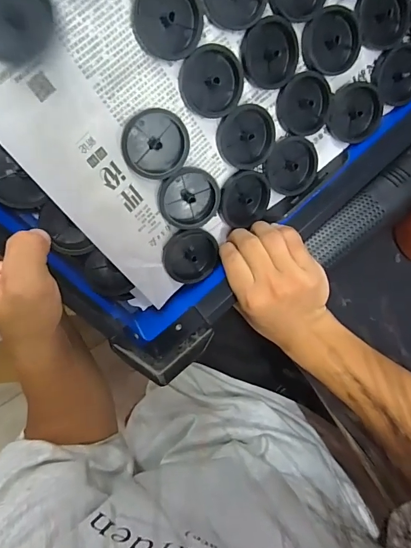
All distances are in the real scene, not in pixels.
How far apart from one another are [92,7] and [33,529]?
1.203ft

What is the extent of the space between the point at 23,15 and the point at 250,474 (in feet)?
1.51

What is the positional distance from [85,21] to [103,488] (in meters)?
0.39

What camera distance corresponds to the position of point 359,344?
0.36 meters

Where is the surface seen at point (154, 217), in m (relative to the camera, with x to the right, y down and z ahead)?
(-0.045, -0.051, 0.329)

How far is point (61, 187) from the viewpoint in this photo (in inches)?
10.69

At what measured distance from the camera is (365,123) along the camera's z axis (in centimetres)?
37.0

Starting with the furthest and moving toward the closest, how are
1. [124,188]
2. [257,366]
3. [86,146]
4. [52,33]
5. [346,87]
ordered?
[257,366] → [346,87] → [124,188] → [86,146] → [52,33]

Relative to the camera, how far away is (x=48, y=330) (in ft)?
0.87

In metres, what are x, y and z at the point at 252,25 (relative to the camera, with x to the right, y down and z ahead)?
(0.037, -0.195, 0.290)

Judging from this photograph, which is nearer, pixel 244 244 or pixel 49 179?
pixel 49 179

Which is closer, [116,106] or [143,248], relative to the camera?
[116,106]

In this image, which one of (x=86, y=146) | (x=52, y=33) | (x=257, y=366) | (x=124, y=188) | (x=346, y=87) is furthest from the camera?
(x=257, y=366)

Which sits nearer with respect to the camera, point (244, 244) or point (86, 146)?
point (86, 146)

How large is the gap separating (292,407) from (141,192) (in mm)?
386

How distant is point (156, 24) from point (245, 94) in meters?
0.09

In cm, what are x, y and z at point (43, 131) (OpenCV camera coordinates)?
(-11.2, -9.9, 25.5)

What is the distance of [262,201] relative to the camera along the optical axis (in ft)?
1.19

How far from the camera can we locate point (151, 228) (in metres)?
0.33

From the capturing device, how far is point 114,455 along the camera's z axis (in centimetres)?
38.7

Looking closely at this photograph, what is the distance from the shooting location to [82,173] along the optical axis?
28.1cm

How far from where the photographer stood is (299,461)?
1.625ft

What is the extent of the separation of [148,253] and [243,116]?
14.5 centimetres
